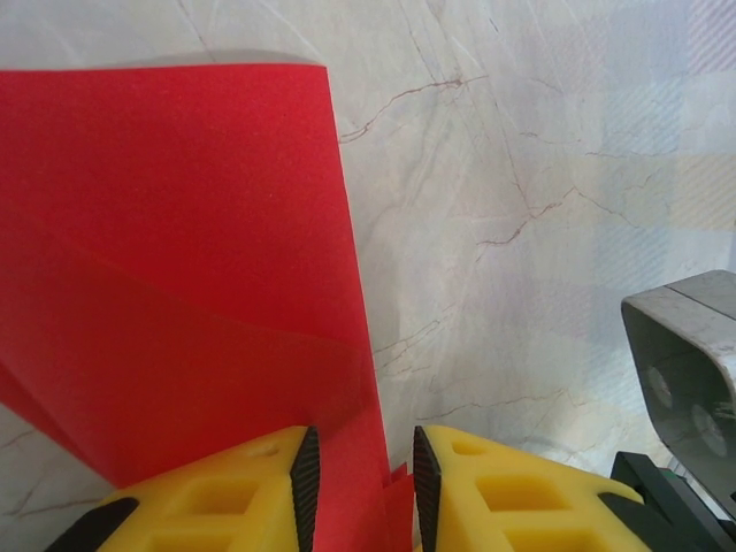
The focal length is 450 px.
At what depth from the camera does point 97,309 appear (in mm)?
65

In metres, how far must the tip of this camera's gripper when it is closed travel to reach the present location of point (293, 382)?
0.020

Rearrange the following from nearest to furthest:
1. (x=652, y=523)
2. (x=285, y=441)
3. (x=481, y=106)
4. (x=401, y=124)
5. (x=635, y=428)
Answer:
1. (x=652, y=523)
2. (x=285, y=441)
3. (x=401, y=124)
4. (x=481, y=106)
5. (x=635, y=428)

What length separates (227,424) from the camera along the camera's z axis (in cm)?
8.2

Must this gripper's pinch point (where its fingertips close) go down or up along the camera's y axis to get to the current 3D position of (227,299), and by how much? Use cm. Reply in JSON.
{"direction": "up", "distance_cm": 3.1}

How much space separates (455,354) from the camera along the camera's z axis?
0.432 ft

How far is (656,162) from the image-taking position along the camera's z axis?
24.5 cm

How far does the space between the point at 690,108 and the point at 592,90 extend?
16.1 cm

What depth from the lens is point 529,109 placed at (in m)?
0.143

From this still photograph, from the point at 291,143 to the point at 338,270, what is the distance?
0.090 feet

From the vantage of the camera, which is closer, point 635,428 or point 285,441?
point 285,441

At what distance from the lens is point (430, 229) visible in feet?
0.381

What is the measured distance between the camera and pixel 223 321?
78mm

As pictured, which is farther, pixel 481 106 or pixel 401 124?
pixel 481 106

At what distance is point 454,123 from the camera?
0.117 metres

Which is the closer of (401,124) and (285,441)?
(285,441)

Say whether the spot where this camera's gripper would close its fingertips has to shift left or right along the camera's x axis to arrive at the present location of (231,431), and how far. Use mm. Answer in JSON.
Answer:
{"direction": "left", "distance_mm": 25}

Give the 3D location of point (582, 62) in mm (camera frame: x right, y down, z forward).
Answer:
(81, -79, 165)

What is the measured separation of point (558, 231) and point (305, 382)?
0.397 feet

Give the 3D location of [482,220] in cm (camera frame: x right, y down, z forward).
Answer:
(3.5, -1.7, 13.2)

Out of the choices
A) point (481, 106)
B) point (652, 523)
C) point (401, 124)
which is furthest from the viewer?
point (481, 106)

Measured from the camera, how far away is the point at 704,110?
0.305 m

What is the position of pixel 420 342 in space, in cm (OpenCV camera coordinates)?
(1.6, 1.7, 11.9)

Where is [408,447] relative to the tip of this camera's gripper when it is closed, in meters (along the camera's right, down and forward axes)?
(0.012, 0.011, 0.029)

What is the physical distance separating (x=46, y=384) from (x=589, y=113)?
19.2cm

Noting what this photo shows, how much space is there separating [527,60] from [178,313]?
12.6 cm

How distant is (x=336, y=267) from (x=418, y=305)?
0.101ft
